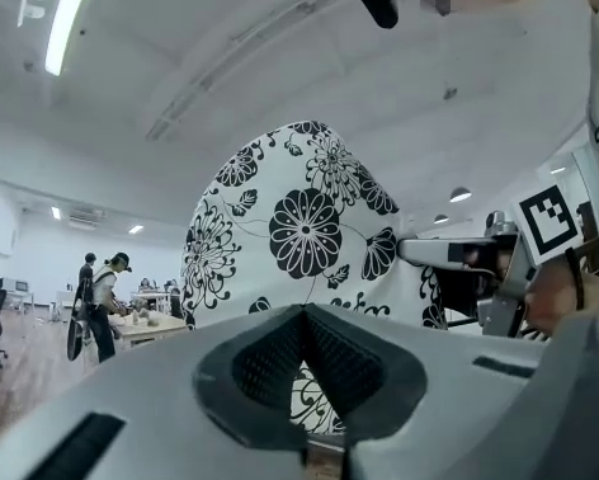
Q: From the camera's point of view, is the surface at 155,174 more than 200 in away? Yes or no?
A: no
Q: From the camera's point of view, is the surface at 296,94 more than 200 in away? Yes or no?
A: no
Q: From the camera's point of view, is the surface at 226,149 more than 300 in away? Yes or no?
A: no
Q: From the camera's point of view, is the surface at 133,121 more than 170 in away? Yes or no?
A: no
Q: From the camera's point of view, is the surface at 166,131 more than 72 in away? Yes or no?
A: yes
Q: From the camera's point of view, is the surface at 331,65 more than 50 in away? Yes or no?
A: yes
